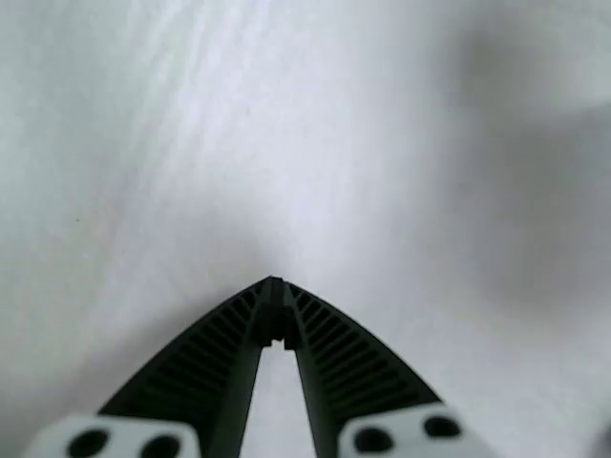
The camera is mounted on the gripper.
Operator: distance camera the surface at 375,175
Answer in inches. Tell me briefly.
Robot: The depth at the surface at 375,175 is 5.6 inches.
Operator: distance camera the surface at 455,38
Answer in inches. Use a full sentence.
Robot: The distance between the camera and the surface at 455,38 comes out to 5.8 inches.
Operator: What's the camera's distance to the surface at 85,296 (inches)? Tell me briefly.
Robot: The surface at 85,296 sits 5.5 inches from the camera.
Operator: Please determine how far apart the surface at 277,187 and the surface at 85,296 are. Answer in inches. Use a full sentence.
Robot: Measured point to point, the surface at 277,187 and the surface at 85,296 are 2.8 inches apart.
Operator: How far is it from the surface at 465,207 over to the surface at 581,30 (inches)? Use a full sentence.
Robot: The real-world distance between the surface at 465,207 and the surface at 581,30 is approximately 3.0 inches.
